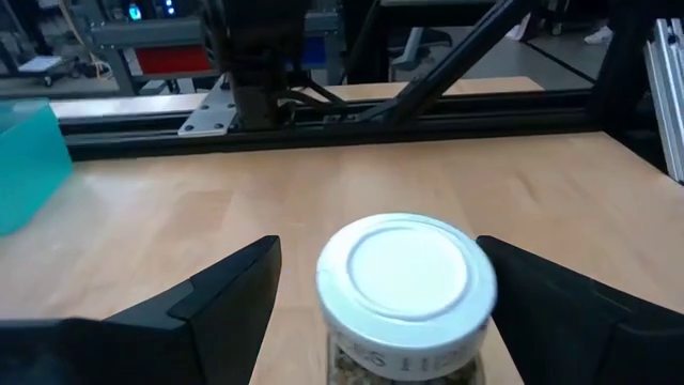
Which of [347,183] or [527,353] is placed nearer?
[527,353]

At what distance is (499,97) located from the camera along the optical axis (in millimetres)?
391

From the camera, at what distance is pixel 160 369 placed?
0.167ft

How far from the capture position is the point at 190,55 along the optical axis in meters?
1.82

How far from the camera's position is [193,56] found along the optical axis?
1.82m

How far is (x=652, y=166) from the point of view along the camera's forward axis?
1.006 feet

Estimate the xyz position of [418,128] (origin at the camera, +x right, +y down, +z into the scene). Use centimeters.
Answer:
(7.5, -6.8, 35.3)

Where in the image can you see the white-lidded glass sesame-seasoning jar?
(406, 281)

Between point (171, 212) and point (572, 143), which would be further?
point (572, 143)

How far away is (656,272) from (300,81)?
0.33 metres

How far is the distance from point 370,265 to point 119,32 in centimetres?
215.4

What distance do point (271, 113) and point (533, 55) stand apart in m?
3.47

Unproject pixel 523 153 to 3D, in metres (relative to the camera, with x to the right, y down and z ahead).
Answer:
(0.171, -0.041, 0.331)

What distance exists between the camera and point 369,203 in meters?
0.28

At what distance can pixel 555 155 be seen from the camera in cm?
32.5

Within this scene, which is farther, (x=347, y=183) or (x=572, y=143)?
(x=572, y=143)

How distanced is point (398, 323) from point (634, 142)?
1.263 feet

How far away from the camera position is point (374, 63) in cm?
81.1
